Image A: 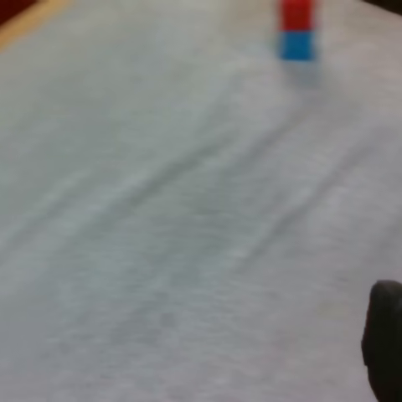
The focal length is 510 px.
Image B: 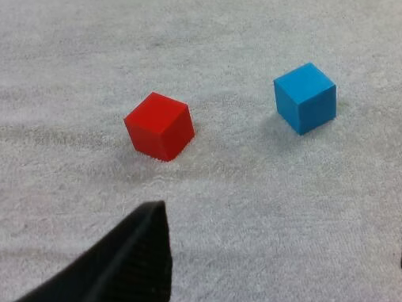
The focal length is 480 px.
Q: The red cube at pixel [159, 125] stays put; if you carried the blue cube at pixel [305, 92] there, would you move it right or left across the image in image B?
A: left
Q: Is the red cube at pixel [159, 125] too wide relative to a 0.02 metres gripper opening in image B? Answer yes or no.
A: yes
